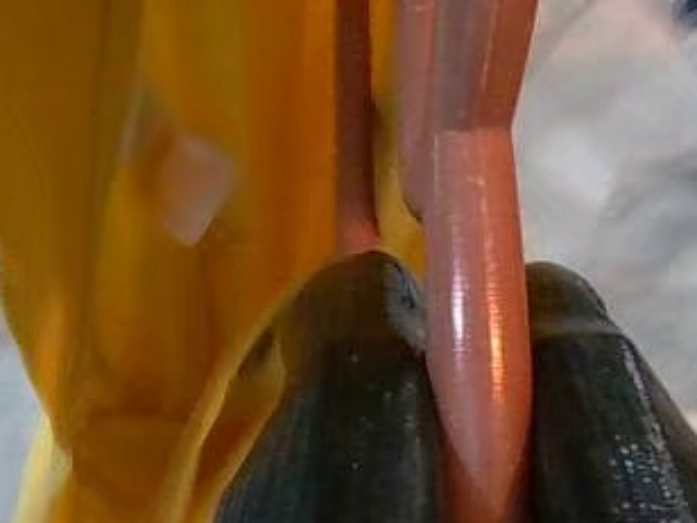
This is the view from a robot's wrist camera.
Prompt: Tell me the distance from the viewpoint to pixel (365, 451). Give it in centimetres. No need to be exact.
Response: 6 centimetres or so.

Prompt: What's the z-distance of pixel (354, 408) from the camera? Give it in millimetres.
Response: Pixel (354, 408) sits about 64 millimetres away.

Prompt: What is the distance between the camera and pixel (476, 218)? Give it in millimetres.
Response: The depth is 70 millimetres.

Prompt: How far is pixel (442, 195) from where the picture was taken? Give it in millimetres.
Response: Roughly 72 millimetres from the viewpoint.

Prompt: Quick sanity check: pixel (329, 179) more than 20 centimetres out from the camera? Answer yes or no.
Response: No

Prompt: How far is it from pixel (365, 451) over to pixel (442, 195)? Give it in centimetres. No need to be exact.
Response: approx 2 centimetres

